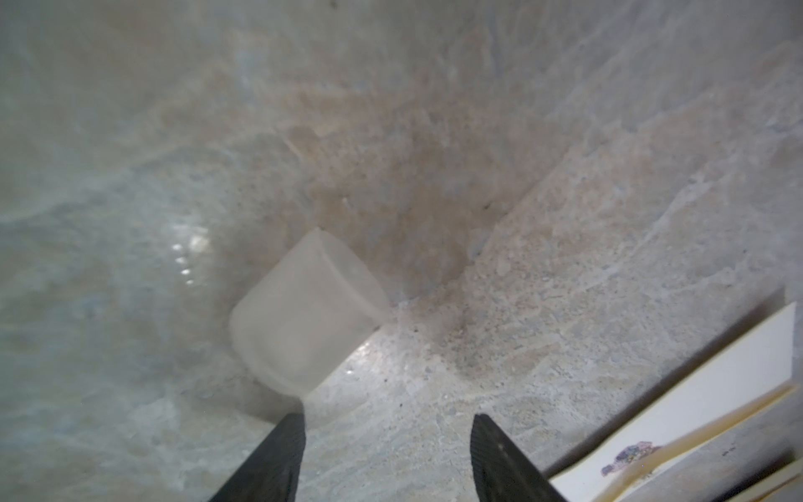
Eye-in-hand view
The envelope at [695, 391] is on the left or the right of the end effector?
Right.
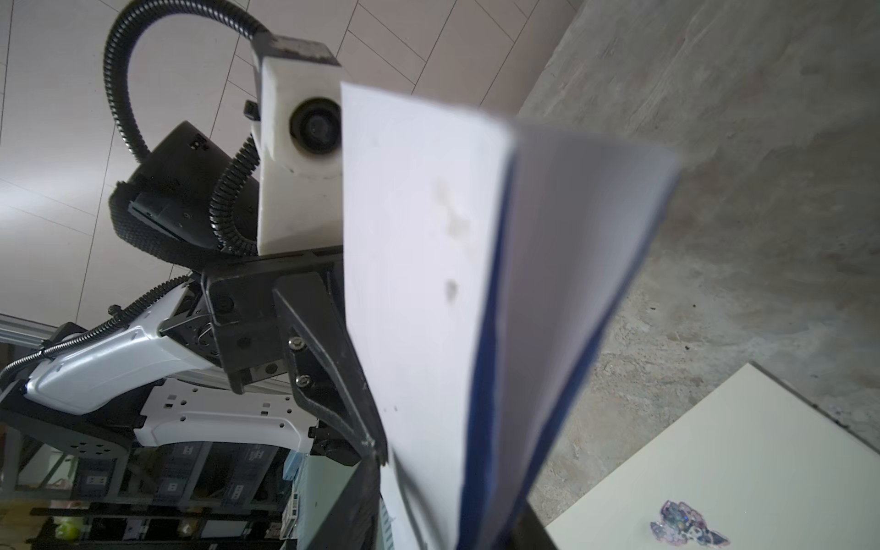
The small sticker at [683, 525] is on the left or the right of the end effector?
Right.
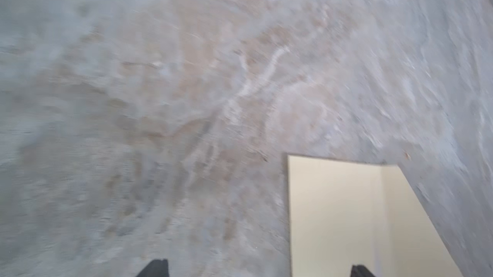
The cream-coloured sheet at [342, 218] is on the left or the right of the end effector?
Right.
